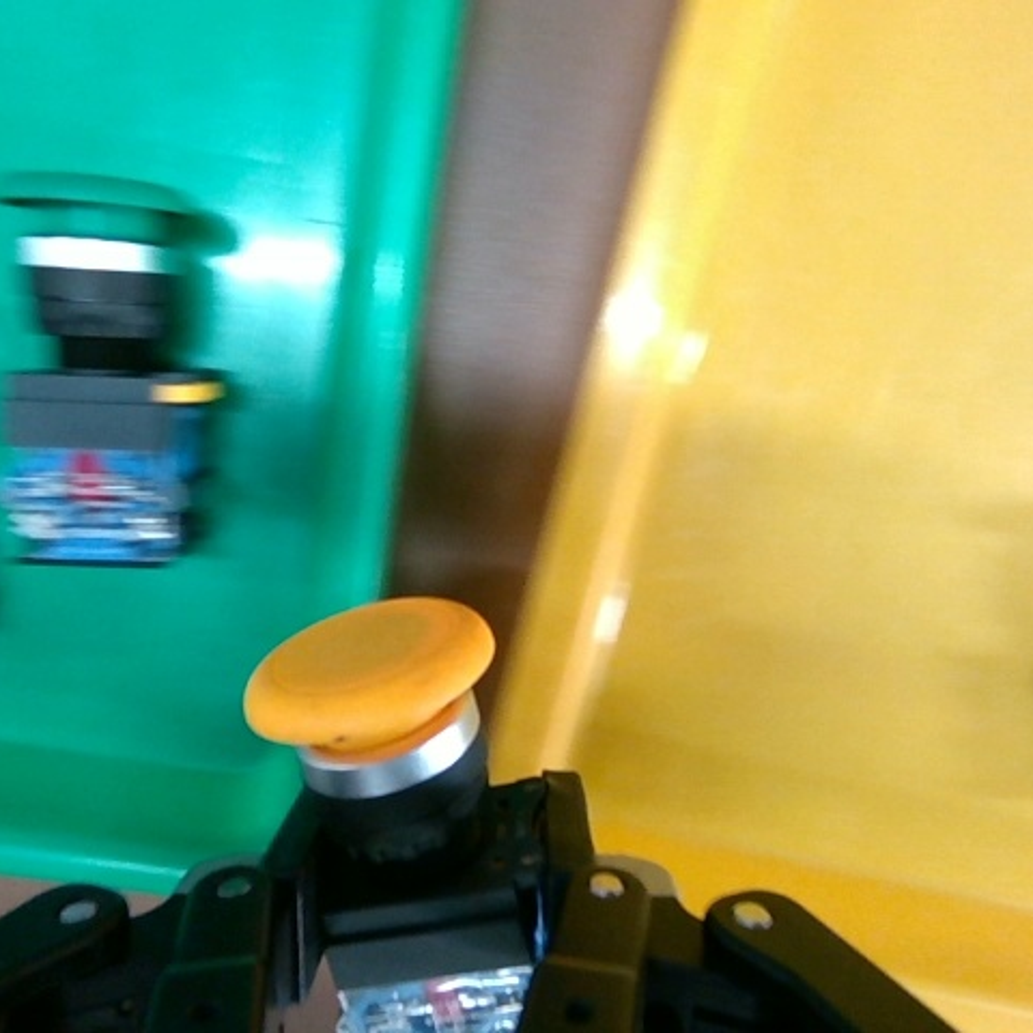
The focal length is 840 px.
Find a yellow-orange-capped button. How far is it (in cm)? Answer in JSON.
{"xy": [356, 683], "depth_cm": 12.1}
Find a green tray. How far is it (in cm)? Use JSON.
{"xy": [59, 737], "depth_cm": 20.7}
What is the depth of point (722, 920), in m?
0.107
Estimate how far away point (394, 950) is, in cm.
12.4
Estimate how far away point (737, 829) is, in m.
0.217
